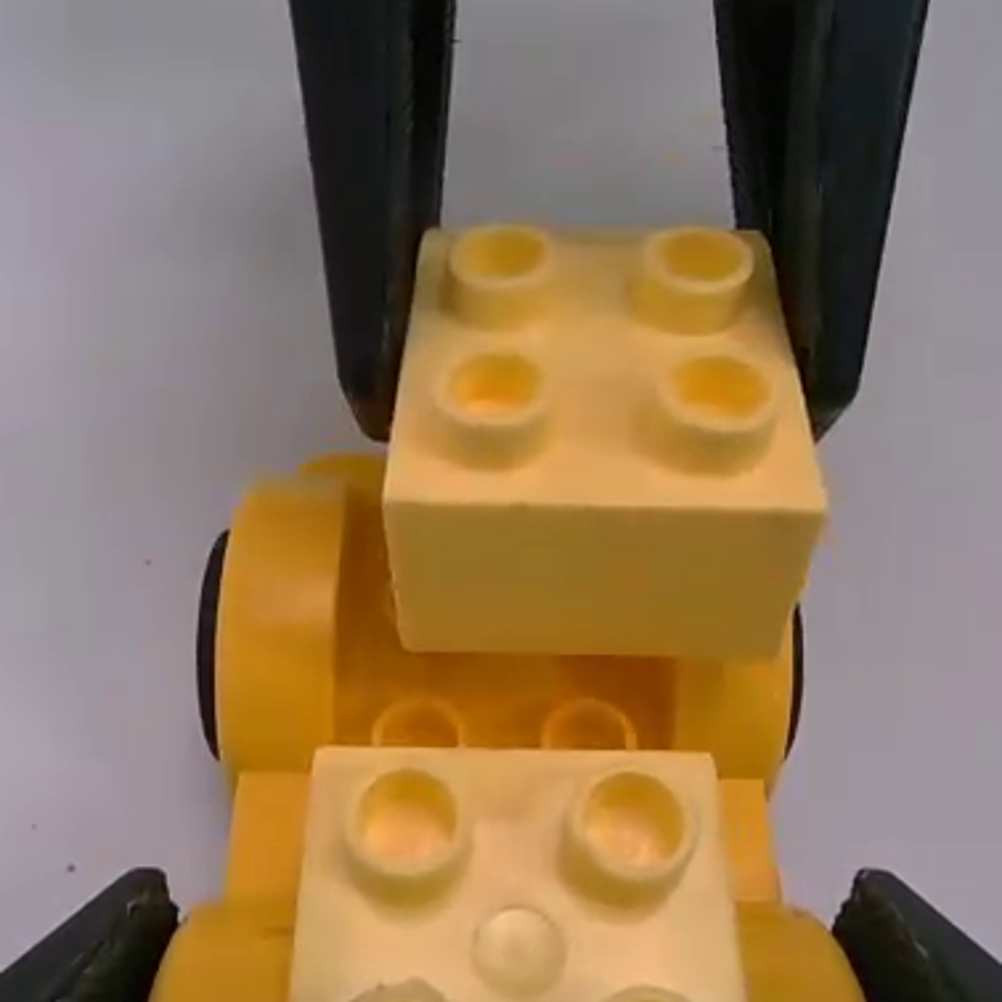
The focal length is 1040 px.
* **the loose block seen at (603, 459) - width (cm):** 3.3
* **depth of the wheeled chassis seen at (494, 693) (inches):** 4.2
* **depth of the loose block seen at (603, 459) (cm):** 7.9
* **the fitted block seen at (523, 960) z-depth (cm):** 7.2
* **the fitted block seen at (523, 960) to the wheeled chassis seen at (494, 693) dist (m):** 0.037
